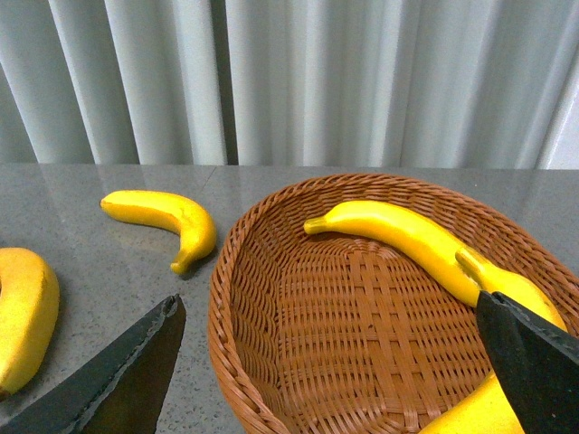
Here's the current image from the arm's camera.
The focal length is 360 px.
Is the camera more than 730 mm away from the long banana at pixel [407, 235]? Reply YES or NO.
NO

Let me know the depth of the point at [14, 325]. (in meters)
0.251

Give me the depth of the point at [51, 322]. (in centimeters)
28.1

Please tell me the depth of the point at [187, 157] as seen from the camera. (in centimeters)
66.4

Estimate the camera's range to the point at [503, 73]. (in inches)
22.6

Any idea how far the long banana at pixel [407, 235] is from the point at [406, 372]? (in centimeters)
13.5

